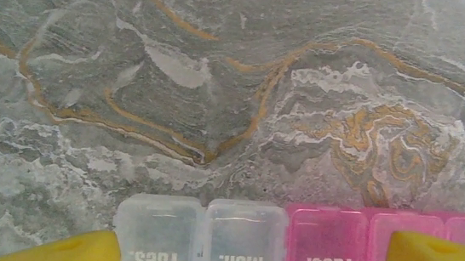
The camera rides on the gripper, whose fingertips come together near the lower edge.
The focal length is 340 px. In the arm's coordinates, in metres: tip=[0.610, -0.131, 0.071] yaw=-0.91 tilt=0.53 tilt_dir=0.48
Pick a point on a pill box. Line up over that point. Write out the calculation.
Pill box: pixel (243, 246)
Going straight down, the gripper lands at: (246, 230)
Error right in the picture ~ -0.001 m
Error up in the picture ~ -0.007 m
Picture right, in the arm's axes = (cos(yaw), sin(yaw)) = (cos(-0.91), sin(-0.91)) = (0.614, -0.790)
Picture up, in the arm's axes = (-sin(yaw), cos(yaw)) = (0.790, 0.614)
Move = error right * picture right + error up * picture up = -0.001 * (0.614, -0.790) + (-0.007) * (0.790, 0.614) = (-0.006, -0.004) m
Target = tip + move = (0.610, -0.131) + (-0.006, -0.004) = (0.604, -0.135) m
Distance to move = sqrt((-0.006)**2 + (-0.004)**2) = 0.007 m
Lined up to begin with (within 0.02 m)? 0.007 < 0.02, so yes
